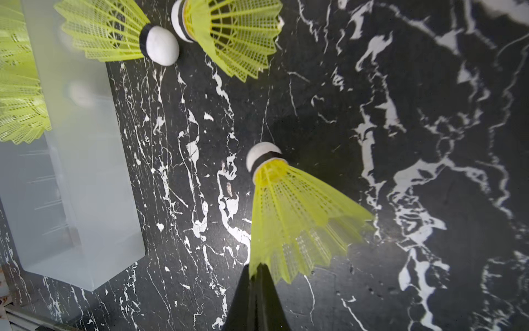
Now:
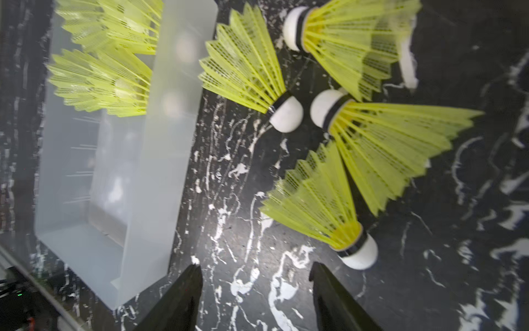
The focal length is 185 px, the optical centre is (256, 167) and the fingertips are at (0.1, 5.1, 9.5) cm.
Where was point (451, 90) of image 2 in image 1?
out of view
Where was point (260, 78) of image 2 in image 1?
[117, 19]
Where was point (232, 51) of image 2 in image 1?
[79, 4]
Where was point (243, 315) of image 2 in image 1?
[212, 250]
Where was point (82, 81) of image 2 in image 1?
[4, 116]
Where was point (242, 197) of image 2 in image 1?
[170, 146]
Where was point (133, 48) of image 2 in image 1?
[30, 60]
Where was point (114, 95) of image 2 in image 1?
[38, 113]
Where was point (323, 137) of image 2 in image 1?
[203, 52]
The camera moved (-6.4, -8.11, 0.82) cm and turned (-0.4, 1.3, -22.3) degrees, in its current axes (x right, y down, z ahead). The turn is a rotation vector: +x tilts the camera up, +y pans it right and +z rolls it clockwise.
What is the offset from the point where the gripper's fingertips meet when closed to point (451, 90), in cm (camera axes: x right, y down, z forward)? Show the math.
Match in image 1: out of view, so can't triangulate
Estimated depth ≈ 11.8 cm
Right of the camera ≈ 12.5 cm
Down from the camera ≈ -4.6 cm
From the fingertips = (right, down, depth) - fingertips = (12.5, -4.6, 11.8) - (0.1, 5.1, 9.5) = (12.4, -9.7, 2.3) cm
Between the fingers? no
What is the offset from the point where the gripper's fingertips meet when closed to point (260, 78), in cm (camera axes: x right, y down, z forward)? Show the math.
Match in image 1: (117, 19)
Lens distortion: small
With the camera's turn undone = (117, 19) rotated by (0.4, -1.3, 22.3) degrees = (178, -29)
Disparity in y = -29 - 78 = -107 px
Pixels from centre = -29 - 167 = -196 px
Depth = (focal length · move down - pixels from centre · move ahead) / disparity = (185 · (-8.11) - (-196) · 0.82) / (-107) = (-1500.35 - (-160.72)) / (-107) = -1339.63 / (-107) = 12.5 cm
Right of the camera ≈ 0.3 cm
Down from the camera ≈ -5.6 cm
From the fingertips = (right, down, depth) - fingertips = (0.3, -5.6, 12.5) - (0.1, 5.1, 9.5) = (0.2, -10.7, 3.0) cm
Between the fingers? no
